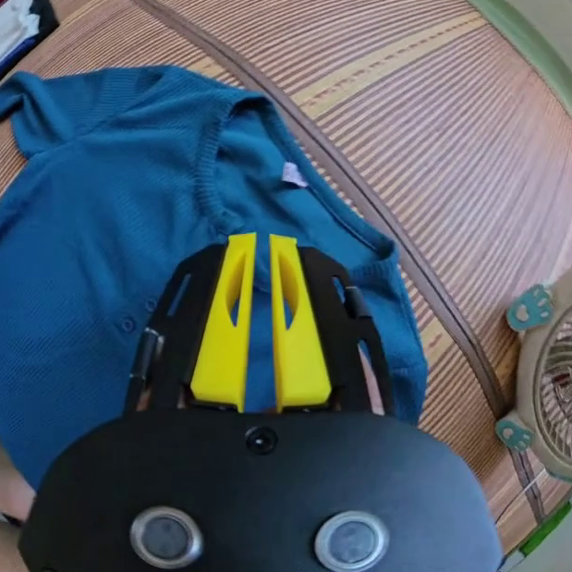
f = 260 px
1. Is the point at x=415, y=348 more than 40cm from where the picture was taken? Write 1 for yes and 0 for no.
0
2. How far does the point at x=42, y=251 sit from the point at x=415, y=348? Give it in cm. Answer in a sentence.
Going straight from the point at x=415, y=348 to the point at x=42, y=251 covers 44.6cm.
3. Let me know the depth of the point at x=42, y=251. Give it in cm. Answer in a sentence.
The point at x=42, y=251 has a depth from the camera of 22.5cm.
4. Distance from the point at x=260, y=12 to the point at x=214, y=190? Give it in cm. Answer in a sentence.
The direct distance between the point at x=214, y=190 and the point at x=260, y=12 works out to 33.4cm.
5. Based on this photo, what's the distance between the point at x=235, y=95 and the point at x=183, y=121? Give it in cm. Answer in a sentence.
The Euclidean distance from the point at x=235, y=95 to the point at x=183, y=121 measures 6.5cm.
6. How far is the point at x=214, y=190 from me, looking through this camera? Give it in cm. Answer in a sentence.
From the lens, the point at x=214, y=190 is about 24.3cm away.
